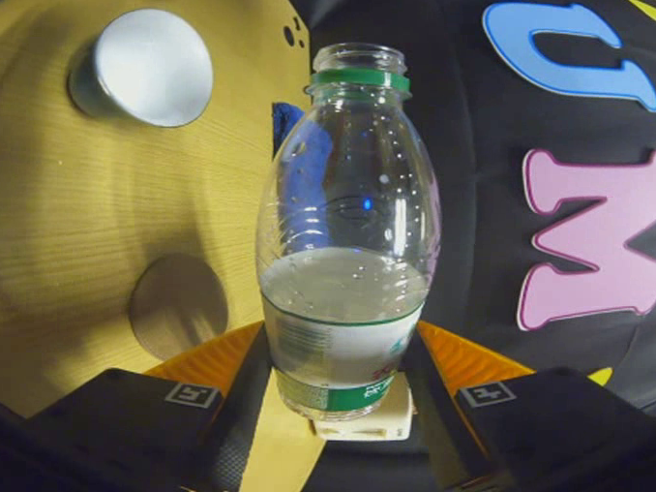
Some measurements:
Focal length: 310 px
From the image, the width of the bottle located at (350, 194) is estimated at 6.2 centimetres.
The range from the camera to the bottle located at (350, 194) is 9.1 centimetres.
